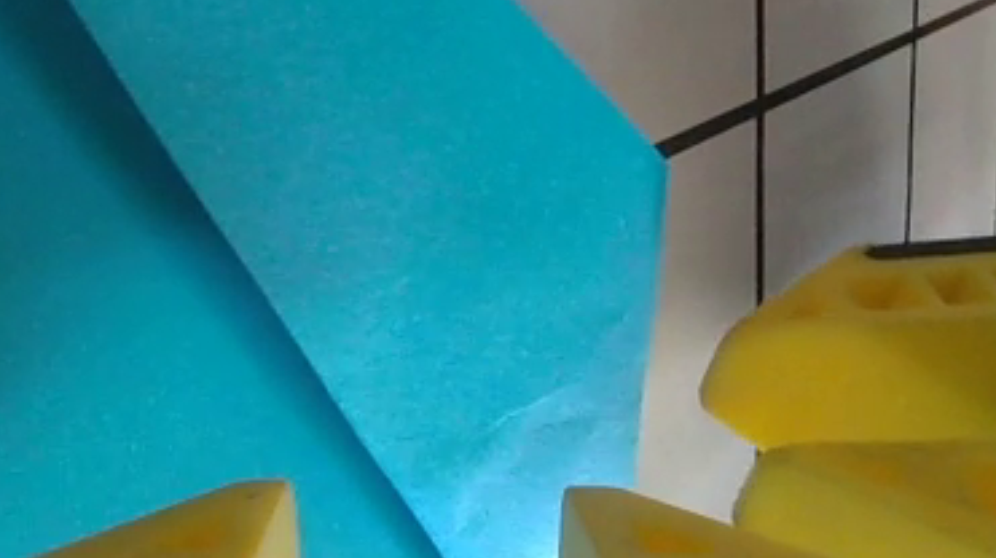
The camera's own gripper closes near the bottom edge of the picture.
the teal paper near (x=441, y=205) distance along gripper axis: 39 millimeters
